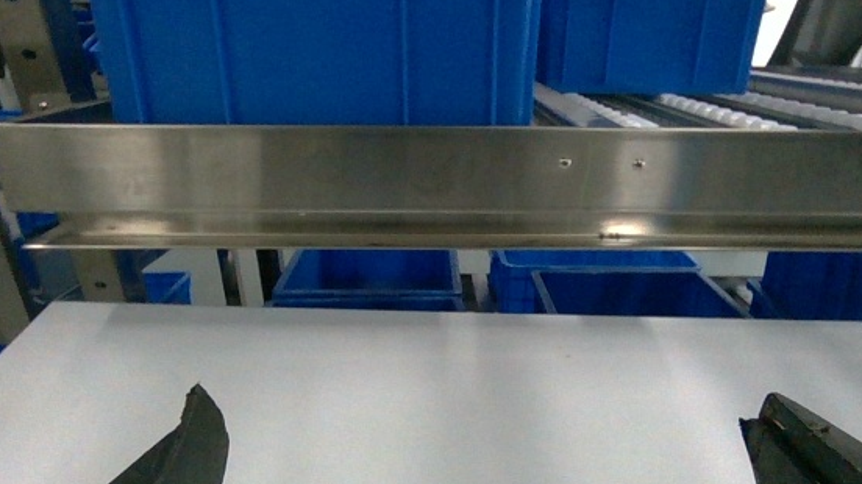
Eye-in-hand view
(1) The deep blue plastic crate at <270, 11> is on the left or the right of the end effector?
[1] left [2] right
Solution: [1] left
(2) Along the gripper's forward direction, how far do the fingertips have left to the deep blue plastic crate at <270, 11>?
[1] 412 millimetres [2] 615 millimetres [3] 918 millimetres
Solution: [1] 412 millimetres
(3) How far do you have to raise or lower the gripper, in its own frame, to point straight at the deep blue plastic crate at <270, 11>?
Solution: Up 8 millimetres.
